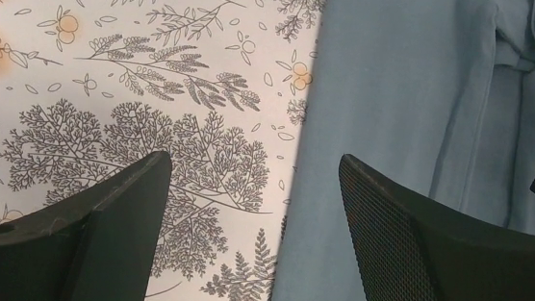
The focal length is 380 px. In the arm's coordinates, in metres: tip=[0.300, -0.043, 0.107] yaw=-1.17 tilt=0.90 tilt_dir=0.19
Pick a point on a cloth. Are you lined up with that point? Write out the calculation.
Cloth: pixel (443, 46)
Going straight down, the gripper lands at: (215, 145)
Gap right in the picture ≈ 0.162 m
Gap up in the picture ≈ 0.070 m
Picture right, in the arm's axes = (cos(yaw), sin(yaw)) = (cos(-1.17), sin(-1.17)) = (0.390, -0.921)
Picture up, in the arm's axes = (-sin(yaw), cos(yaw)) = (0.921, 0.390)
Move = gap right × picture right + gap up × picture up = 0.162 × (0.390, -0.921) + 0.070 × (0.921, 0.390) = (0.128, -0.122) m
Goal = tip + move = (0.300, -0.043) + (0.128, -0.122) = (0.428, -0.165) m
Distance to move = √(0.128² + (-0.122)²) = 0.177 m
Lined up (within 0.02 m)? 0.177 ≥ 0.02, so no
